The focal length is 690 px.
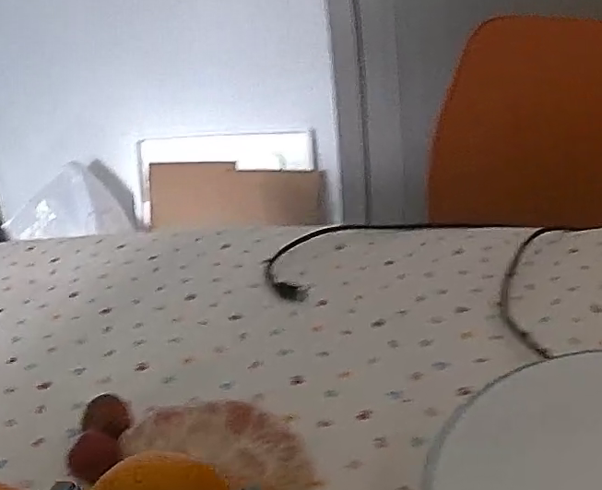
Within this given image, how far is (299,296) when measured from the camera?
1.456 feet

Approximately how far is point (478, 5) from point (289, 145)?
59.9cm

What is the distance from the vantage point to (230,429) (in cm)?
30.1

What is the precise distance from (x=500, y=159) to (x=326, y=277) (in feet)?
0.938

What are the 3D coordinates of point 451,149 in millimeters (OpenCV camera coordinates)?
(148, -94, 658)

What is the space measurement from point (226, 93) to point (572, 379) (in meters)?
1.536

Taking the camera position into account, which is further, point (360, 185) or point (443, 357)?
point (360, 185)

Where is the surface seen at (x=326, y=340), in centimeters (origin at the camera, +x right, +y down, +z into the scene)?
(1.5, 5.5, 39.6)

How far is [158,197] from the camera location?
5.805 ft

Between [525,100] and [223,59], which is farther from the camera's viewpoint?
[223,59]

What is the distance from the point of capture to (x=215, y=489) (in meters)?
0.122

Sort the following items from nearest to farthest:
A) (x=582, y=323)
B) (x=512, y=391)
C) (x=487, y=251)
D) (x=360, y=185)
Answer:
(x=512, y=391), (x=582, y=323), (x=487, y=251), (x=360, y=185)

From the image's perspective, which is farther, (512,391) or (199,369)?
(199,369)

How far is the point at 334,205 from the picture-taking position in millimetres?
1793

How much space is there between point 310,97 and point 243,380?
1.425 meters

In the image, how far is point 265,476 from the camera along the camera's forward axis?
27.8 cm

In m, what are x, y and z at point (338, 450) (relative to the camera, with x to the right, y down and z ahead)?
(0.019, 0.093, 0.305)

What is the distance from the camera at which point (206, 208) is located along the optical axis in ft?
5.736

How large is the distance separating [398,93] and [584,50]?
3.241ft

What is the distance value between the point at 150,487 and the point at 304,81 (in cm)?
164.8

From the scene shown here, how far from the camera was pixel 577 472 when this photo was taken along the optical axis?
26.8 centimetres

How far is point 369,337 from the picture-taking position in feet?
1.300

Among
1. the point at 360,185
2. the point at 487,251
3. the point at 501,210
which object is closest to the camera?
the point at 487,251
